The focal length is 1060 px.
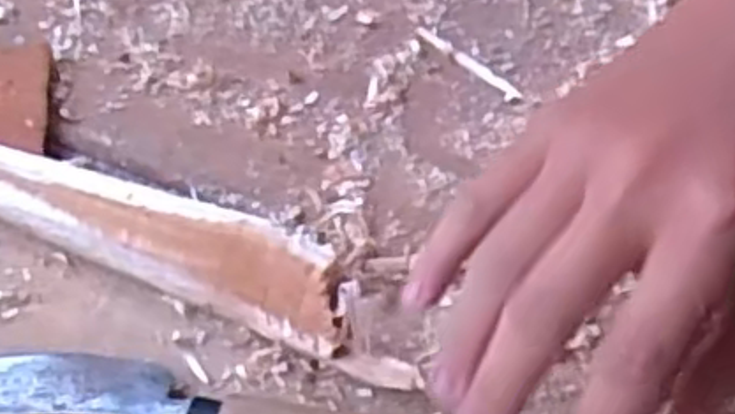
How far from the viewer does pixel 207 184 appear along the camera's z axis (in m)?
0.40

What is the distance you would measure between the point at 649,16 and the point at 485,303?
0.637 ft

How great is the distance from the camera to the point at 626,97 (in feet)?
1.01

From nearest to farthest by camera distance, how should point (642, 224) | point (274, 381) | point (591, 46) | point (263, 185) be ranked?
point (642, 224) → point (274, 381) → point (263, 185) → point (591, 46)

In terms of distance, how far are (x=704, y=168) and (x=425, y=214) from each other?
13.6 cm

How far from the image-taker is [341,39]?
1.447 ft

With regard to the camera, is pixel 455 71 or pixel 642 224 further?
pixel 455 71

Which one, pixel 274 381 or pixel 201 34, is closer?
pixel 274 381

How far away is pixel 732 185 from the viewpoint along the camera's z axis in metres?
0.28

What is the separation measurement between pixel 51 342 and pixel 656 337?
201mm

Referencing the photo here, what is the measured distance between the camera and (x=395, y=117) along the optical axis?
0.42m

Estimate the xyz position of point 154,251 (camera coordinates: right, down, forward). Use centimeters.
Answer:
(-7.4, 1.5, 36.3)

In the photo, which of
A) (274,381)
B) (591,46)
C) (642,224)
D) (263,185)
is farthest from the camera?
(591,46)

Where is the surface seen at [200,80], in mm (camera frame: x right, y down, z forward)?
(-68, -51, 425)

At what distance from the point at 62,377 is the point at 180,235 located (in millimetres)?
63

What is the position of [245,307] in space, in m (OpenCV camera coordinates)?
(-0.041, 0.034, 0.354)

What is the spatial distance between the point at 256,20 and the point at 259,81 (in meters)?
0.03

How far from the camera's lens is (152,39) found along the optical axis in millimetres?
436

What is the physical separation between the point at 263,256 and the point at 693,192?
0.473 feet

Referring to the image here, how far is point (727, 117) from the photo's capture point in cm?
28.7

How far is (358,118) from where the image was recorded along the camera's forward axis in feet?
1.38

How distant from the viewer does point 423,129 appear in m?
0.42
